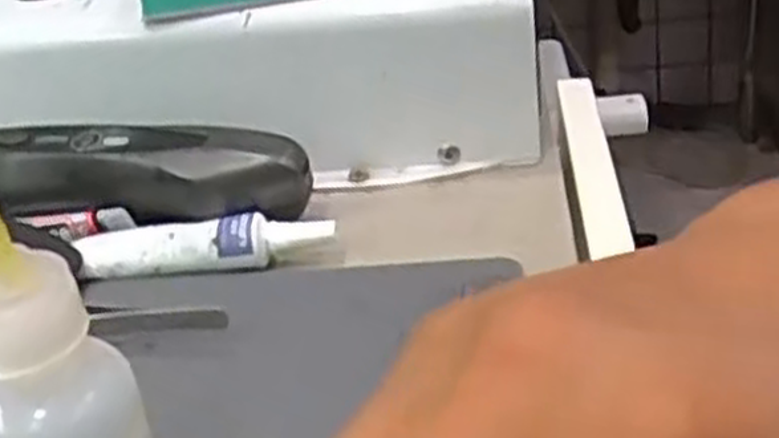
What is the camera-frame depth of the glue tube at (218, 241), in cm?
35.1
